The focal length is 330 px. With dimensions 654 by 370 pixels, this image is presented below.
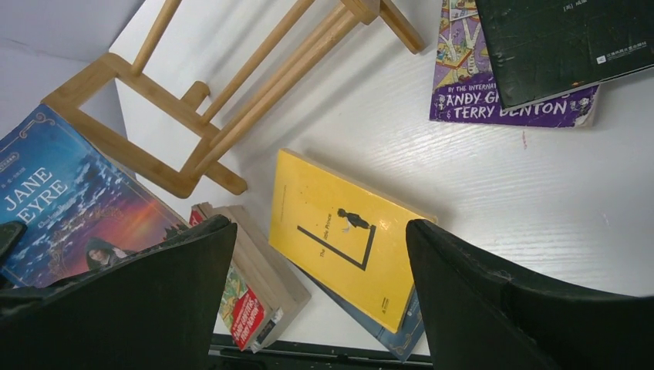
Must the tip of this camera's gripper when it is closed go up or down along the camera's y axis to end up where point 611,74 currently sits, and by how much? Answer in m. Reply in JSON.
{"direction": "up", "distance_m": 0.094}

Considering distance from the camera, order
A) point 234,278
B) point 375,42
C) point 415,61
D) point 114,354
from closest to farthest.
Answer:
point 114,354, point 415,61, point 375,42, point 234,278

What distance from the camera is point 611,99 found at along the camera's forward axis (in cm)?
26.1

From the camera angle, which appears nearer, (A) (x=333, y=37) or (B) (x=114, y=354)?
(B) (x=114, y=354)

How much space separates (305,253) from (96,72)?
1.239 feet

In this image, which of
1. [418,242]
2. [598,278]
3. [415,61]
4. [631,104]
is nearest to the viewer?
[418,242]

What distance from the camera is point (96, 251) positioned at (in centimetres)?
34.2

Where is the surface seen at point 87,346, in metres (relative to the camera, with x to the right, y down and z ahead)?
(-0.042, 0.029, 0.059)

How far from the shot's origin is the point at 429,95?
34.9 centimetres

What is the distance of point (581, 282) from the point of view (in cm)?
28.6

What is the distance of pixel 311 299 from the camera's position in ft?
1.591

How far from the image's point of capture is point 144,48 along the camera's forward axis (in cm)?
44.9

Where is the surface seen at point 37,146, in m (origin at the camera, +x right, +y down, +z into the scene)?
(-0.292, -0.037, 0.334)

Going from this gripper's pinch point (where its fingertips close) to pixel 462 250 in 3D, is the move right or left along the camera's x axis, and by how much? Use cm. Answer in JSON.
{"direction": "right", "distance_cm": 4.5}

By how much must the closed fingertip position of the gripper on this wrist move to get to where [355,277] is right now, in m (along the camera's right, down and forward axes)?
(0.038, 0.092, 0.240)

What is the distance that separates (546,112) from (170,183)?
437mm

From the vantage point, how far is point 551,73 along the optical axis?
24.8cm

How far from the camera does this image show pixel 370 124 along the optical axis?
1.299 feet

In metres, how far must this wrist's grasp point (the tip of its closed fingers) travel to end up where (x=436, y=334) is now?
0.064

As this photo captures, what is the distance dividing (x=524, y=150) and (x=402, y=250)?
148mm

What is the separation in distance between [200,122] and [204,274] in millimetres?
471

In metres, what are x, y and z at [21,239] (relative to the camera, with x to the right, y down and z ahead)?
(-0.300, 0.056, 0.327)

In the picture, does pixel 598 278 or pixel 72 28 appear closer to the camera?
pixel 598 278

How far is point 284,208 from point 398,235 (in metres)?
0.168

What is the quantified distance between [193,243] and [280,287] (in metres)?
0.387

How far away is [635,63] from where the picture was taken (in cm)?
21.9

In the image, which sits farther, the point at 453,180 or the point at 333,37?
the point at 453,180
